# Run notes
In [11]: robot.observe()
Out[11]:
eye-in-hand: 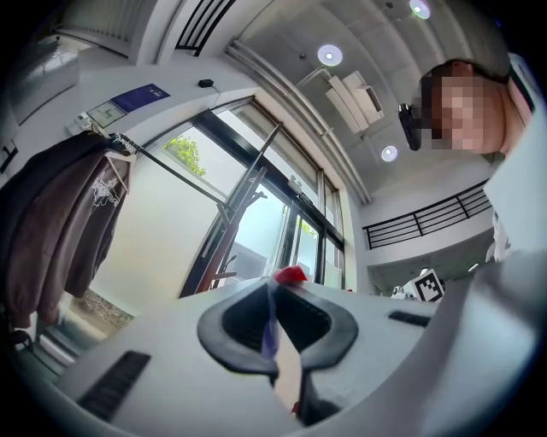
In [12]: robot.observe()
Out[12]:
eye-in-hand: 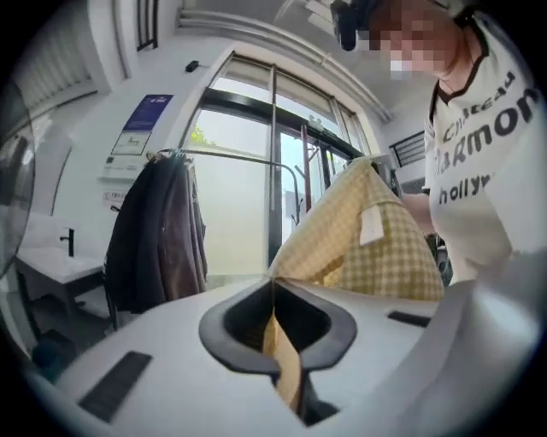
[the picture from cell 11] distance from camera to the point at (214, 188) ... 1.2 meters
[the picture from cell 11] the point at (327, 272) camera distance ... 2.1 meters
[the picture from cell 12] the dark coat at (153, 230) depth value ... 0.4 meters
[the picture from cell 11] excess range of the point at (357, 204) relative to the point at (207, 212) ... 3.3 meters
